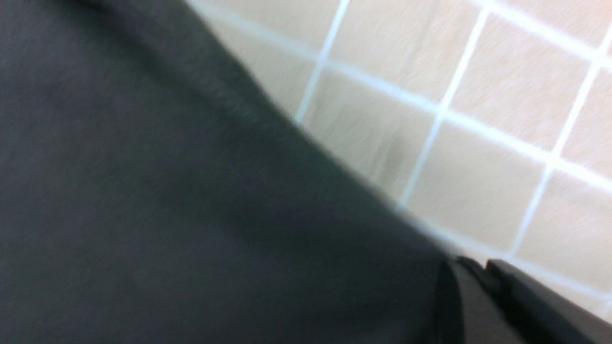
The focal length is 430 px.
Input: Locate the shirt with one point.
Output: x=167, y=215
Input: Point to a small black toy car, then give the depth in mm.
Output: No small black toy car in this image
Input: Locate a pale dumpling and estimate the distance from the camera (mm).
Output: Pale dumpling not visible
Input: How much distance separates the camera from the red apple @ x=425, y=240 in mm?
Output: Not in view
